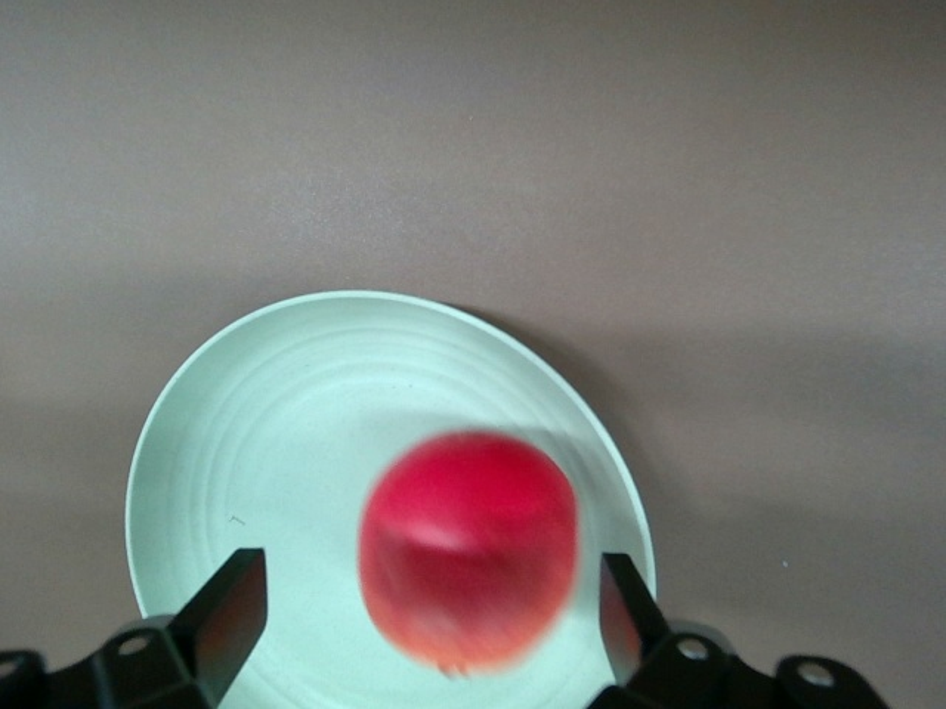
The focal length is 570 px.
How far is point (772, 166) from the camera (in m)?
0.206
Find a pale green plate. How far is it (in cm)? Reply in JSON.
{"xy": [296, 399], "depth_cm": 24.6}
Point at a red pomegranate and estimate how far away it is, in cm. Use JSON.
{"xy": [469, 550], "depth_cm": 18.6}
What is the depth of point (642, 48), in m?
0.210
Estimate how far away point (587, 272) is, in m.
0.224
